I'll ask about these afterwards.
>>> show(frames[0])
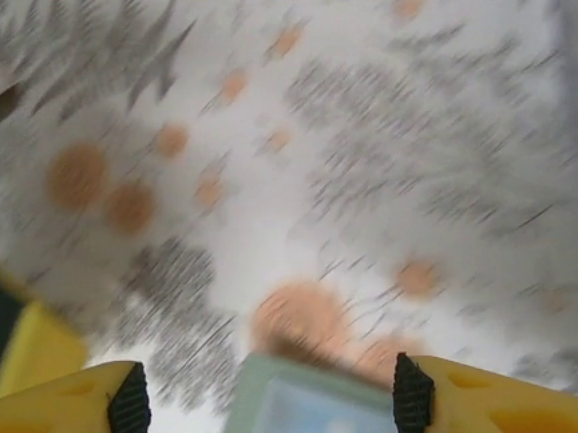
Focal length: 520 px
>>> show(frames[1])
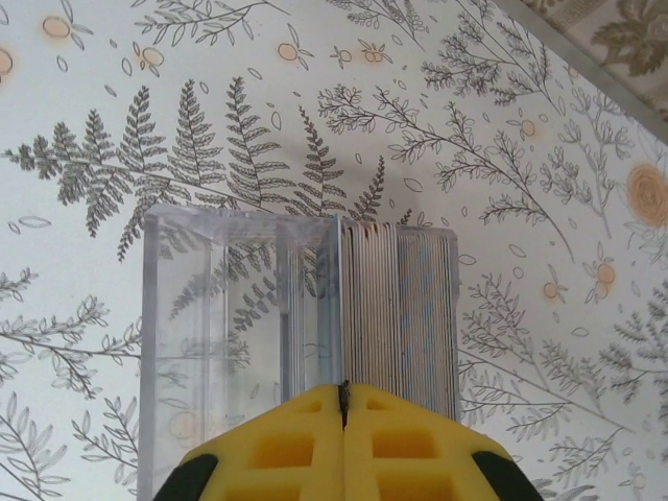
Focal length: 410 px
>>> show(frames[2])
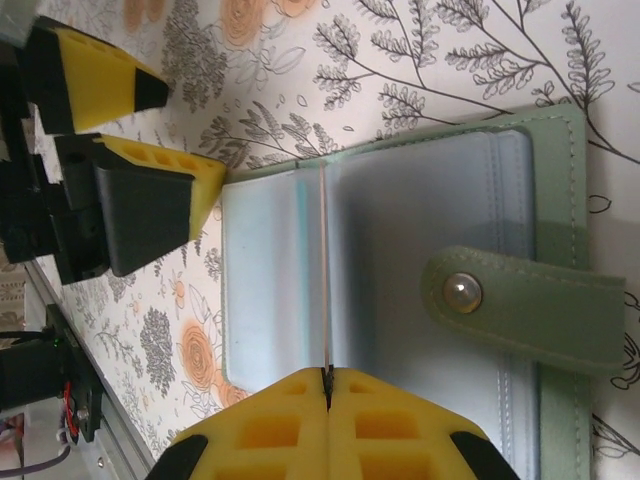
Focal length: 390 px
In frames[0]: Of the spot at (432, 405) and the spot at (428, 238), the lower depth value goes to the spot at (432, 405).
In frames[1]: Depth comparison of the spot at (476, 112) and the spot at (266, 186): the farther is the spot at (476, 112).
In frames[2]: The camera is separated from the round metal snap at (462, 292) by 106mm.
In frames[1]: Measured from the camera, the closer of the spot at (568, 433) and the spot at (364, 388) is the spot at (364, 388).
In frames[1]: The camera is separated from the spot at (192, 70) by 167mm.
